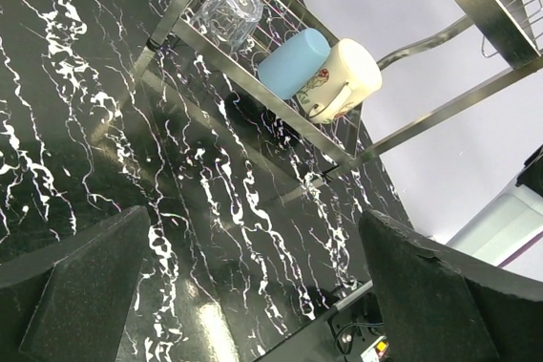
Q1. The gripper must shift which way to line up with the rack located at column 496, row 5, left or right?
A1. Right

Q2. Work out how far the rack located at column 496, row 5 is from the camera's viewpoint.
A2. 0.405 metres

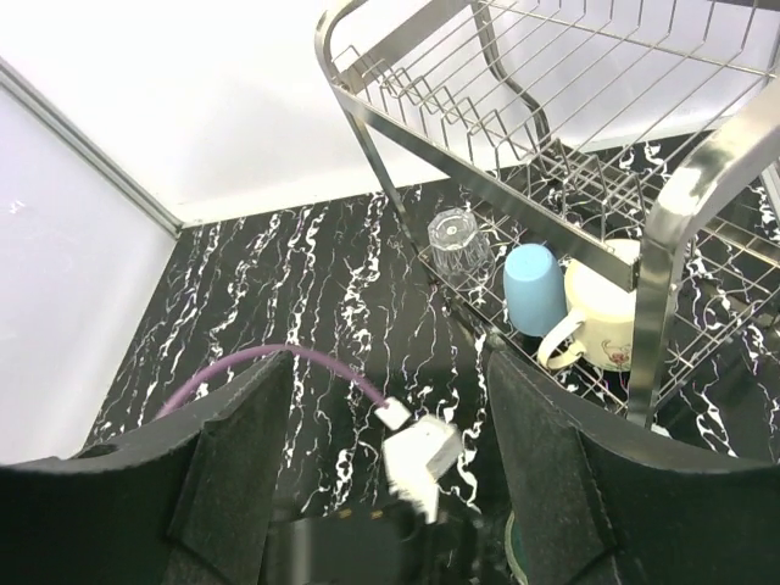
Q3. The gripper must shift which way to line up with the cream mug located at column 600, row 319, left or right?
A3. Right

Q4. Work out how far the light-blue cup located at column 534, row 293 is from the camera's viewpoint.
A4. 0.528 metres

